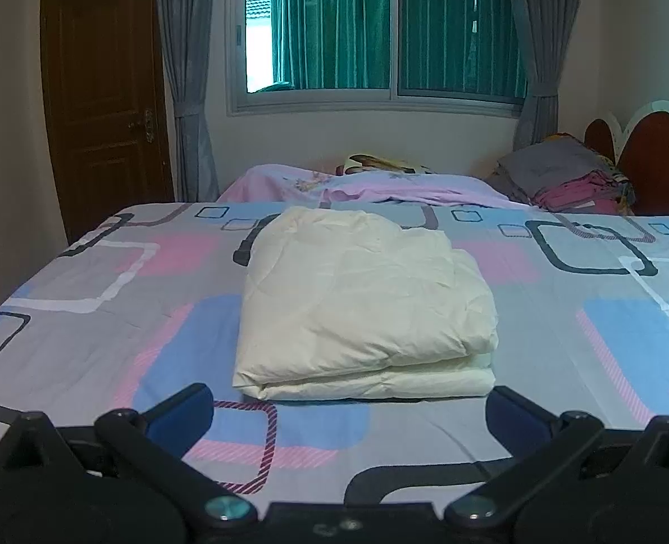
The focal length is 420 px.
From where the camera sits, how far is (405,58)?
1.955 m

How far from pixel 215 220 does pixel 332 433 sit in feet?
1.980

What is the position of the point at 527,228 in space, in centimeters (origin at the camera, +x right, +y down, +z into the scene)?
(39.7, -9.3, 80.0)

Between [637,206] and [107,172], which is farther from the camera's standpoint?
[107,172]

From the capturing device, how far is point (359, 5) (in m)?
1.835

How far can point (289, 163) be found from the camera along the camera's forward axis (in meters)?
2.106

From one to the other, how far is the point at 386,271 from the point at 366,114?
183.5 cm

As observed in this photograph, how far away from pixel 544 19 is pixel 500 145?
769 mm

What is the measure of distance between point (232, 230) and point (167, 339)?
35.9 cm

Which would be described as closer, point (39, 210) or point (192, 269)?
point (192, 269)

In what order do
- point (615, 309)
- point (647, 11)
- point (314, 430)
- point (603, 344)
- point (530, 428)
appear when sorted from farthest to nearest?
point (647, 11) → point (615, 309) → point (603, 344) → point (314, 430) → point (530, 428)

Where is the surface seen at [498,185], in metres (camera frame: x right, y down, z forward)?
(0.799, -0.430, 1.921)

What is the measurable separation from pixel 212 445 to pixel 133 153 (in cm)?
208.6

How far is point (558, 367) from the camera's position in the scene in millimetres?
386

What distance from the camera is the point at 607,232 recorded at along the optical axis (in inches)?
31.74

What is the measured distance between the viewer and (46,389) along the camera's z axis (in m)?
0.340

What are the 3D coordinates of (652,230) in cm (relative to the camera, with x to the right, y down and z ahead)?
(79.7, -11.4, 82.9)

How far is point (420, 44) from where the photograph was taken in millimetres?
1916

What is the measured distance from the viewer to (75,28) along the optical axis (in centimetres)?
164.0

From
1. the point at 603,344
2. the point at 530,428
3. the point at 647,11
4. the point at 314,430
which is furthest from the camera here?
the point at 647,11

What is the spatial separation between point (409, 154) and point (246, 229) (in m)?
1.541

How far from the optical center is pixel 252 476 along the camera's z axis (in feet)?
0.900

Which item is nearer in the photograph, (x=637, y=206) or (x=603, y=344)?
(x=603, y=344)
